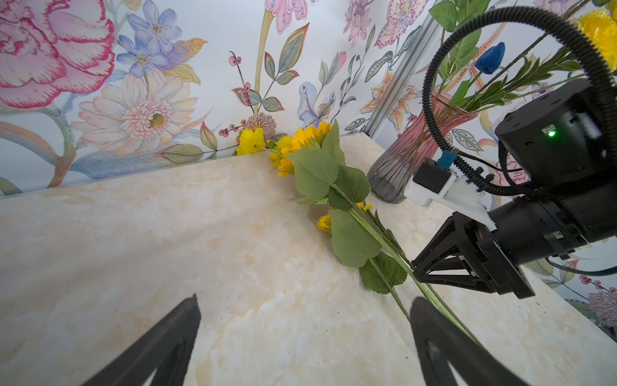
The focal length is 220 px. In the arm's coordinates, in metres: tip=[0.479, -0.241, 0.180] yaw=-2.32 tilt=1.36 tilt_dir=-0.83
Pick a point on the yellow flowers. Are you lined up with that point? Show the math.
Yellow flowers: at (301, 140)
Going straight down, the gripper lands: below the picture
Offset right in the picture ≈ 0.014 m
Offset up in the picture ≈ 0.258 m
Picture right, in the arm's axes = (cos(yaw), sin(yaw)) = (cos(-2.32), sin(-2.32)) = (-0.681, -0.732)
Picture up, in the arm's axes = (-sin(yaw), cos(yaw)) = (0.732, -0.681)
Move = offset right * picture right + offset up * picture up = 0.014 * (-0.681, -0.732) + 0.258 * (0.732, -0.681) = (0.179, -0.186) m
Goal = tip + move = (0.479, -0.241) + (0.179, -0.186) = (0.658, -0.427) m
Length of the move = sqrt(0.179^2 + (-0.186)^2) = 0.258 m
Lined up (within 0.02 m)? 0.258 >= 0.02, so no
